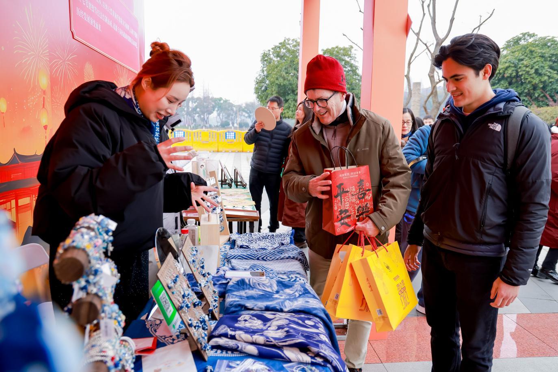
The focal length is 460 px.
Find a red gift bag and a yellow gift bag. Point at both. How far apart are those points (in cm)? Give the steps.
Red gift bag: at (346, 196), depth ≈ 201.0 cm
Yellow gift bag: at (386, 286), depth ≈ 193.9 cm
Difference in the image plane ≈ 40.4 cm
Depth difference = 201.0 - 193.9 = 7.1 cm
Straight-line distance = sqrt(difference in the image plane^2 + depth difference^2) = sqrt(40.4^2 + 7.1^2) = 41.0 cm
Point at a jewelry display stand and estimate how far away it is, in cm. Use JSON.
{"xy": [186, 305], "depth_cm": 135.7}
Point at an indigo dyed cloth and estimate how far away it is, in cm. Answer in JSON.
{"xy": [277, 300], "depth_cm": 167.8}
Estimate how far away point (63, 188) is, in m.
1.396
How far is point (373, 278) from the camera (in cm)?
190.2
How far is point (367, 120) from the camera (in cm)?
216.0
